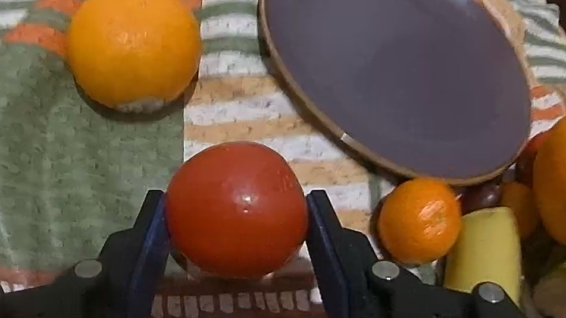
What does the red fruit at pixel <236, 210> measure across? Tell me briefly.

4.1 cm

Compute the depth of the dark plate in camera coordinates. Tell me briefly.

The dark plate sits about 20.6 cm away.

